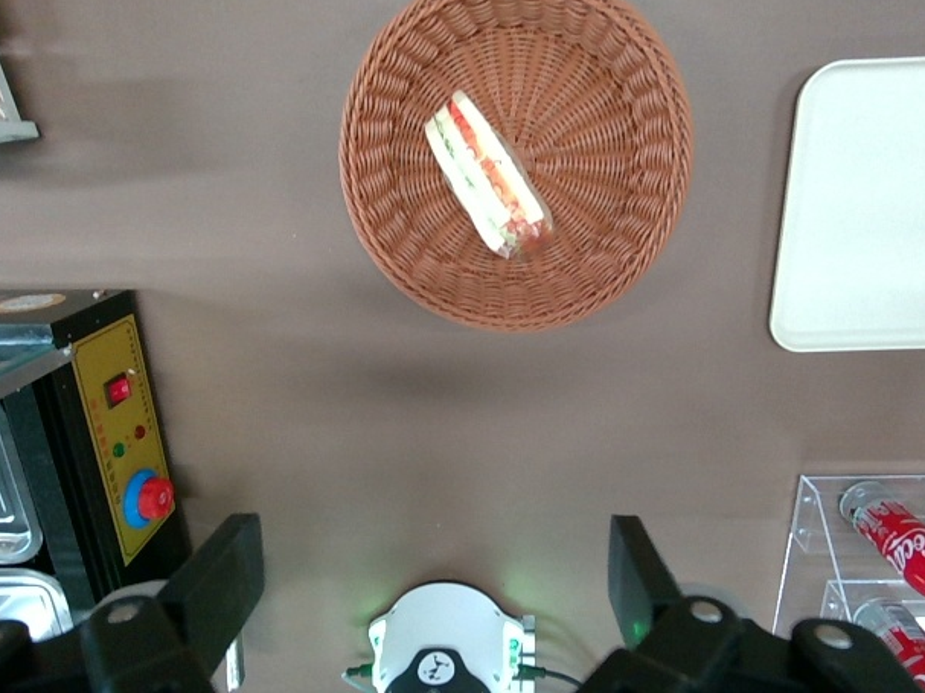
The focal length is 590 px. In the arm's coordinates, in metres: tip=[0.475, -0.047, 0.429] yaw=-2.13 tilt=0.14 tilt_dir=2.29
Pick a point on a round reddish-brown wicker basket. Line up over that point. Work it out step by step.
Round reddish-brown wicker basket: pixel (566, 69)
Spot straight below the gripper: (485, 261)
Gap right in the image ≈ 0.071 m
Gap up in the image ≈ 0.167 m
Image right, in the arm's axes = (cos(yaw), sin(yaw)) = (cos(-2.13), sin(-2.13)) = (-0.531, -0.848)
Image up, in the arm's axes = (-sin(yaw), cos(yaw)) = (0.848, -0.531)
Move = gap right × image right + gap up × image up = 0.071 × (-0.531, -0.848) + 0.167 × (0.848, -0.531) = (0.104, -0.149) m
Goal = tip + move = (0.475, -0.047) + (0.104, -0.149) = (0.579, -0.196) m
Length of the move = √(0.104² + (-0.149)²) = 0.182 m
Lined up already (within 0.02 m)? 0.182 ≥ 0.02, so no
